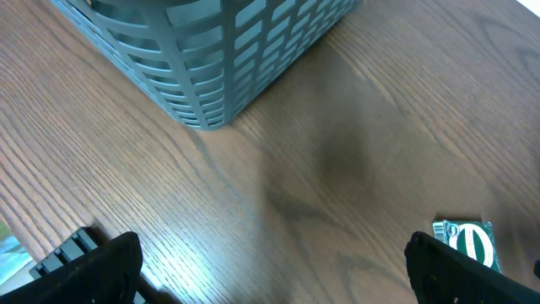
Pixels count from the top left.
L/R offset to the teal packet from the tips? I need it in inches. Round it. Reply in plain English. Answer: The lateral offset of the teal packet from the gripper fingertips is 9 inches to the right.
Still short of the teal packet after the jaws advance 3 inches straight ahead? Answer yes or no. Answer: yes
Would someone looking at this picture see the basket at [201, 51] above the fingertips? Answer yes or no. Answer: Yes.
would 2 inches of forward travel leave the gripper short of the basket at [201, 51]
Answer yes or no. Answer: yes
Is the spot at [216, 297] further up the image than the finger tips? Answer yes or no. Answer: No.
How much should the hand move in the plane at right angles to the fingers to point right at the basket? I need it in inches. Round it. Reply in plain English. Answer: Centering the claw on the basket means moving it 2 inches to the left and 2 inches up.
